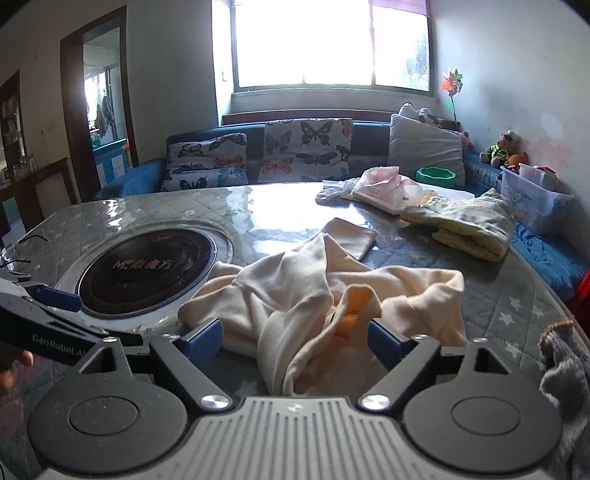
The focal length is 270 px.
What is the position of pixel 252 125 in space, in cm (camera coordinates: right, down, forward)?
(-30.5, -94.1, 179.8)

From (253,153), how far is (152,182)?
72.9 cm

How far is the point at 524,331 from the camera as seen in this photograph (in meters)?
0.214

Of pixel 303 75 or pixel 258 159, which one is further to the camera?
pixel 303 75

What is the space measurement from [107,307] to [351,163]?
1807mm

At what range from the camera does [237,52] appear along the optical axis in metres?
2.139

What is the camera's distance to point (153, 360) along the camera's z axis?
7.8cm

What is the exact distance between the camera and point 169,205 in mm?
574

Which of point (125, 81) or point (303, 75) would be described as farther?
point (303, 75)

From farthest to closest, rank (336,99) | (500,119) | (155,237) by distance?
1. (336,99)
2. (500,119)
3. (155,237)

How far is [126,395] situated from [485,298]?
0.345m

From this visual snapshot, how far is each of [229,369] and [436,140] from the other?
2.015 meters

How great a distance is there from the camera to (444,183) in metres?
1.394

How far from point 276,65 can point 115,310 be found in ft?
9.069

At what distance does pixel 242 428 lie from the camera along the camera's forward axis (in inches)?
1.85

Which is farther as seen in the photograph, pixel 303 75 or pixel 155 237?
pixel 303 75

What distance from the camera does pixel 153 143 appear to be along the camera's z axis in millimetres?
1899

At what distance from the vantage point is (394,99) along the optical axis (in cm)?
223.5

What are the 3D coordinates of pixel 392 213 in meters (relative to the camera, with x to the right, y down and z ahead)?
(0.173, -0.076, 0.459)

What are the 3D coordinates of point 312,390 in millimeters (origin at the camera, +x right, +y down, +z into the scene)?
(13, 98, 185)

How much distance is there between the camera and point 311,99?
2.258m

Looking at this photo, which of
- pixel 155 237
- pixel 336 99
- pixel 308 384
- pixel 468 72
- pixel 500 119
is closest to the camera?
pixel 308 384

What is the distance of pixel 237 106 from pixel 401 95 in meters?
1.602
